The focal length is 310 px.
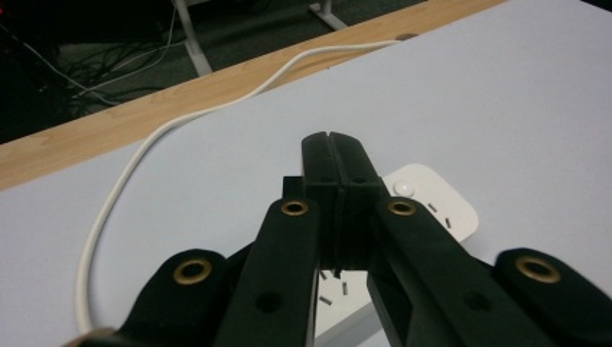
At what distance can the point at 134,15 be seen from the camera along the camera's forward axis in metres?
1.635

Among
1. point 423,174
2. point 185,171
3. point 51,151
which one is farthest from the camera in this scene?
point 51,151

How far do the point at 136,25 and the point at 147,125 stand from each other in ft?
5.489

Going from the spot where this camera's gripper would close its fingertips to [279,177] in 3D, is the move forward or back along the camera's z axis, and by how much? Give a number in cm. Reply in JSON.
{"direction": "forward", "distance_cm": 17.2}

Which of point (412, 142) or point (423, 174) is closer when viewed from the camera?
point (423, 174)

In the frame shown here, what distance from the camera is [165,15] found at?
174.4 centimetres

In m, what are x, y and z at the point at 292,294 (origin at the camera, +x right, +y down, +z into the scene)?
(-0.002, 0.020, 0.053)

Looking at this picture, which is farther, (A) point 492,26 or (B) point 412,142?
(A) point 492,26

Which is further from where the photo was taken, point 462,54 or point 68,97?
point 68,97

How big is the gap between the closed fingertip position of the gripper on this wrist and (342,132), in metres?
0.211

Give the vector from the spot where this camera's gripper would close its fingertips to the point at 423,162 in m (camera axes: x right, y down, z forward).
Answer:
(0.098, -0.012, 0.176)

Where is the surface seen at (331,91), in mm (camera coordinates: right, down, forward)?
(29, -93, 358)

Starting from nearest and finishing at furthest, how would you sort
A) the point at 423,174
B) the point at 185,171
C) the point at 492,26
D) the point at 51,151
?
the point at 423,174 → the point at 185,171 → the point at 51,151 → the point at 492,26

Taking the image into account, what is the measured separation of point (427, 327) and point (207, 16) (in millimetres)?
2303

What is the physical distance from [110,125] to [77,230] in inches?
6.19

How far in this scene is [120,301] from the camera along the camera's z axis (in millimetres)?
220

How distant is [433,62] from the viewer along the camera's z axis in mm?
385

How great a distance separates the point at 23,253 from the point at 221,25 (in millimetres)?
1989

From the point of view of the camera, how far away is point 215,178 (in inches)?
11.26

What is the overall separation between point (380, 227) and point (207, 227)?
0.207m

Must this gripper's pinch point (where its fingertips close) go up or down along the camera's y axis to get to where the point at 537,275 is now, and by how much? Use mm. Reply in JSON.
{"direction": "down", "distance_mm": 17}

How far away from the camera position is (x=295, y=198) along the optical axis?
3.21 inches

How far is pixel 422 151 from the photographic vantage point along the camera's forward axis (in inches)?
11.66

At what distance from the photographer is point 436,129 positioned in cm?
31.3

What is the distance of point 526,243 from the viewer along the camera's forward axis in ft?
0.766

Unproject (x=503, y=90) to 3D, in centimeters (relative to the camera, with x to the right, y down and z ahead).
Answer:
(21.9, -9.3, 34.7)

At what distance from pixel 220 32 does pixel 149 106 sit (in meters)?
1.720
